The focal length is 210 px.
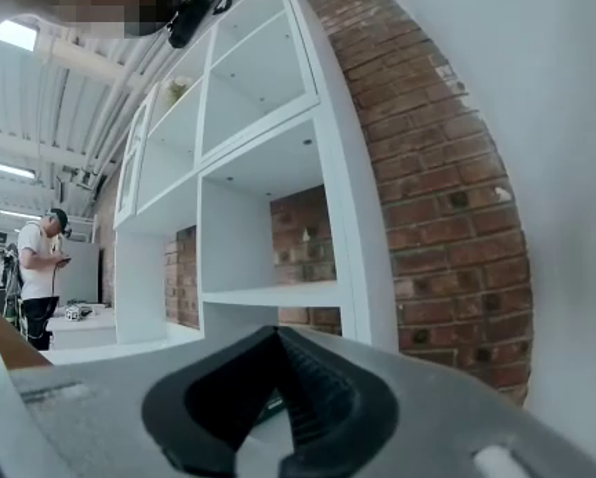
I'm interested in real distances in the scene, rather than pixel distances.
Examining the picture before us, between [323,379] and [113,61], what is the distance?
2.61m

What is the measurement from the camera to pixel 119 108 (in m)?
1.38

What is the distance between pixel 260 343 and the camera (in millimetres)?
92

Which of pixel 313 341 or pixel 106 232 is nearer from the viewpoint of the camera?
pixel 313 341

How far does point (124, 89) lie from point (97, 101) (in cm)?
86.8

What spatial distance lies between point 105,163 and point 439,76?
342.8cm

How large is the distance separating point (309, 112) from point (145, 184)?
0.70 meters

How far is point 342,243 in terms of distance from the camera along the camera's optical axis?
22.6 cm

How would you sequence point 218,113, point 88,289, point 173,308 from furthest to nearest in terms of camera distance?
point 88,289, point 173,308, point 218,113

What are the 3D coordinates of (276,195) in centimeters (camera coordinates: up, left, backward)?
(11.7, 5.7, -54.9)

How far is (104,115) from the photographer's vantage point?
1.30 meters

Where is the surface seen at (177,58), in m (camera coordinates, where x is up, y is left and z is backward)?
(1.339, 0.883, -1.067)

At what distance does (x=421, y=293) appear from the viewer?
45.4cm

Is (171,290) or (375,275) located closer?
(375,275)

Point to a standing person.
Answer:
(44, 270)

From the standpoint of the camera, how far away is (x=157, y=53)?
97.9 cm

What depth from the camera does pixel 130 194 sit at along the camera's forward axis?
2.053ft

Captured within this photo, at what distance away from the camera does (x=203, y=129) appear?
0.41 meters
